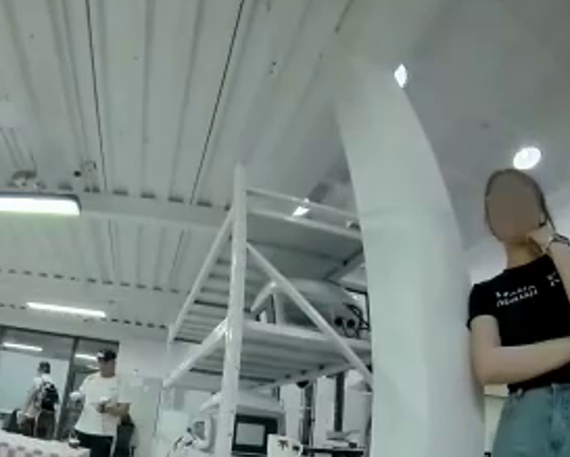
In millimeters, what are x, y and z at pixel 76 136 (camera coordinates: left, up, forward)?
(1328, 731, 1923)

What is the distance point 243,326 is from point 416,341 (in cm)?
46.6

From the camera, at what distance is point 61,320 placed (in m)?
3.832

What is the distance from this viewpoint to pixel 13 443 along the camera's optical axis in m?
1.226

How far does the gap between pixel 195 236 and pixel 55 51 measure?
80.16 inches

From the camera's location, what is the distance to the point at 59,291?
11.908 feet

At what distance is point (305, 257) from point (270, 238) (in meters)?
0.218

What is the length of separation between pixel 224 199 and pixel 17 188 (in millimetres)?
1806

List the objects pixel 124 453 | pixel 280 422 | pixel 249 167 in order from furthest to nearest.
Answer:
1. pixel 124 453
2. pixel 249 167
3. pixel 280 422

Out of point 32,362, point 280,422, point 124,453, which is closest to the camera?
point 280,422

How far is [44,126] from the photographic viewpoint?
1782 millimetres

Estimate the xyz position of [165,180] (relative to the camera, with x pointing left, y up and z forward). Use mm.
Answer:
(877, 407, 2430)

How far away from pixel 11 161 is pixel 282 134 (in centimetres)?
200.2

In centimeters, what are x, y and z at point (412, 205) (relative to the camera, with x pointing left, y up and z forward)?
(-37.5, 7.7, 103.5)

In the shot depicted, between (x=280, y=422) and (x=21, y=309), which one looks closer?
(x=280, y=422)

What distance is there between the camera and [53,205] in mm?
1884

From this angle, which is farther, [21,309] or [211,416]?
[21,309]

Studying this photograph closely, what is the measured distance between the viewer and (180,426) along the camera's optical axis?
4.205 meters

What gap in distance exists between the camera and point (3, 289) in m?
3.304

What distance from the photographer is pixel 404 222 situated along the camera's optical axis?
103.6 centimetres

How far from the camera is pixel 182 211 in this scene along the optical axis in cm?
260.9

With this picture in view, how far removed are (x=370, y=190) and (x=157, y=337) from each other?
4406 mm

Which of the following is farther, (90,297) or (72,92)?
(90,297)
